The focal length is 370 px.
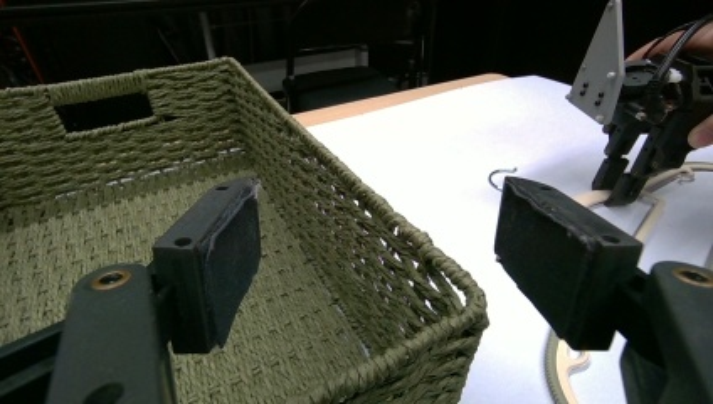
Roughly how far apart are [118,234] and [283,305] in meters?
0.185

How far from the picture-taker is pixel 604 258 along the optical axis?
2.83 inches

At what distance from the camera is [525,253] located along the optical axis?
0.312ft

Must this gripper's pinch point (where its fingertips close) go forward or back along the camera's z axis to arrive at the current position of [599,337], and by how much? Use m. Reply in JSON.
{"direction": "back", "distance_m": 0.030}

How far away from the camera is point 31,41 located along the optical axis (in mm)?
1631

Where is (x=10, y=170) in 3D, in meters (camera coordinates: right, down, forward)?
(-0.331, -0.030, 0.347)

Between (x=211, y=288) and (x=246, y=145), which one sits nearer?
(x=211, y=288)

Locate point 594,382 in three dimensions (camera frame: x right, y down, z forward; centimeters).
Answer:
(14.7, 11.2, 22.4)

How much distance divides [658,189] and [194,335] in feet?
1.585

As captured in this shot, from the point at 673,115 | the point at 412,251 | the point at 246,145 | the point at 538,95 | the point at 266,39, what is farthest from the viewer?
the point at 266,39

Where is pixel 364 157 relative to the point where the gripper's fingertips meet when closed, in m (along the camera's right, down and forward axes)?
(0.004, -0.051, 0.347)

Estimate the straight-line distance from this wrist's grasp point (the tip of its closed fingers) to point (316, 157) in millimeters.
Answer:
130

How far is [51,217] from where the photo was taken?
0.354 meters

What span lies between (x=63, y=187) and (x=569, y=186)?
1.765 ft

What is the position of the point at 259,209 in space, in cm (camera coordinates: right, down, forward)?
(-9.7, 0.7, 36.4)

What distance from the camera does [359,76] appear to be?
4.720 ft

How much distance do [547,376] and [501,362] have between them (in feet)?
0.090

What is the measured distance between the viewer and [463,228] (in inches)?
13.51

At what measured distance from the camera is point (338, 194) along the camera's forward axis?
0.217 m

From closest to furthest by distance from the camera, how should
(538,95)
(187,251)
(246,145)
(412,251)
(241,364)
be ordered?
(187,251) → (412,251) → (241,364) → (246,145) → (538,95)

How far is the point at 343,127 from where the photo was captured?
1.714ft

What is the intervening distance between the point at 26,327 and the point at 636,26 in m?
1.441

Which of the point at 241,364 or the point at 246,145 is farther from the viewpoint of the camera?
the point at 246,145

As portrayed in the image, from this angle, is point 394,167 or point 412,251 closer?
point 412,251

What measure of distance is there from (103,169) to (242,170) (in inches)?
5.61

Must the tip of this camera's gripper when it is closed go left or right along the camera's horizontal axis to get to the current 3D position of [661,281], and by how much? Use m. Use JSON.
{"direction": "right", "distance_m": 0.051}

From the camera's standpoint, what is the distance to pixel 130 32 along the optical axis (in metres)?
1.499
